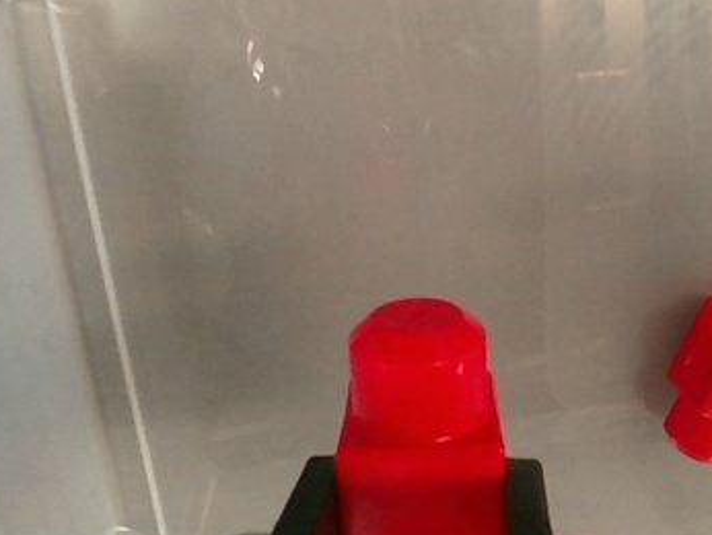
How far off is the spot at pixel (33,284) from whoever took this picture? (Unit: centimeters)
28.5 cm, roughly.

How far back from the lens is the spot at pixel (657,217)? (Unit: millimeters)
I'd say 279 mm.

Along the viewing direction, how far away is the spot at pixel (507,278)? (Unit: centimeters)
28.6 cm.

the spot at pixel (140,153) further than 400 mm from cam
No.

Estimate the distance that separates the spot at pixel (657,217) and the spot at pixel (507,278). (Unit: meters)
Estimated: 0.060 m.

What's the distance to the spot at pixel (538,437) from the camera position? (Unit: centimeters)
It's 30.8 cm away.

